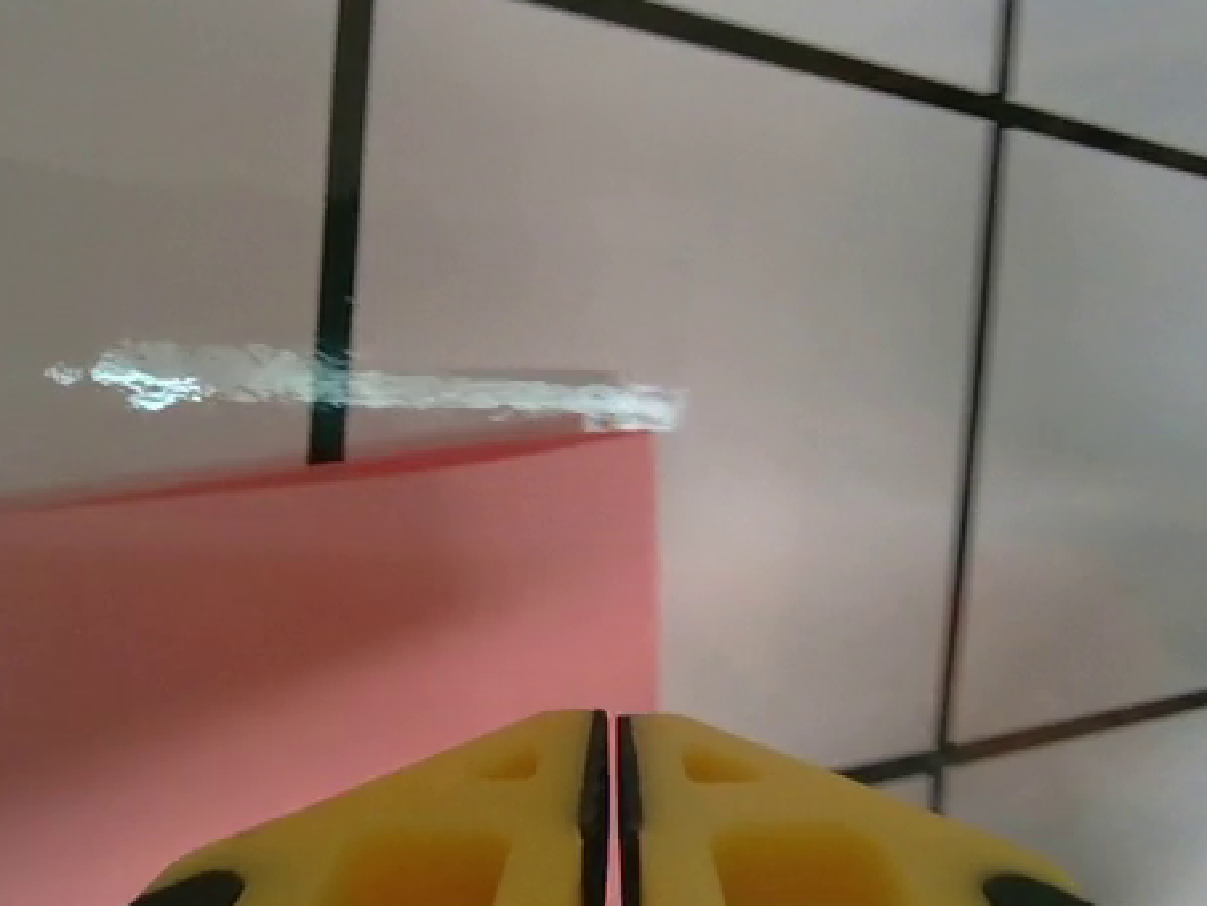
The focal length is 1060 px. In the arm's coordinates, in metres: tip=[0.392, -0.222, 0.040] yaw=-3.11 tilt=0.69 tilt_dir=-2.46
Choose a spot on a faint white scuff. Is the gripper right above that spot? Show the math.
Faint white scuff: pixel (158, 377)
Going straight down, the gripper lands at: (467, 666)
Gap right in the image ≈ -0.032 m
Gap up in the image ≈ 0.034 m
Image right, in the arm's axes = (cos(yaw), sin(yaw)) = (cos(-3.11), sin(-3.11)) = (-1.000, -0.032)
Image up, in the arm's axes = (-sin(yaw), cos(yaw)) = (0.032, -1.000)
Move = gap right · image right + gap up · image up = -0.032 · (-1.000, -0.032) + 0.034 · (0.032, -1.000) = (0.033, -0.033) m
New position = tip + move = (0.392, -0.222) + (0.033, -0.033) = (0.425, -0.255) m
Distance to move = √(0.033² + (-0.033)²) = 0.047 m
Lined up (within 0.02 m)? 0.047 ≥ 0.02, so no
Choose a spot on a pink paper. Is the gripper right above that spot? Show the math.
Pink paper: pixel (22, 702)
Going straight down, the gripper lands at: (467, 666)
Gap right in the image ≈ -0.045 m
Gap up in the image ≈ 0.004 m
Image right, in the arm's axes = (cos(yaw), sin(yaw)) = (cos(-3.11), sin(-3.11)) = (-1.000, -0.032)
Image up, in the arm's axes = (-sin(yaw), cos(yaw)) = (0.032, -1.000)
Move = gap right · image right + gap up · image up = -0.045 · (-1.000, -0.032) + 0.004 · (0.032, -1.000) = (0.045, -0.003) m
New position = tip + move = (0.392, -0.222) + (0.045, -0.003) = (0.437, -0.225) m
Distance to move = √(0.045² + (-0.003)²) = 0.045 m
Lined up (within 0.02 m)? 0.045 ≥ 0.02, so no
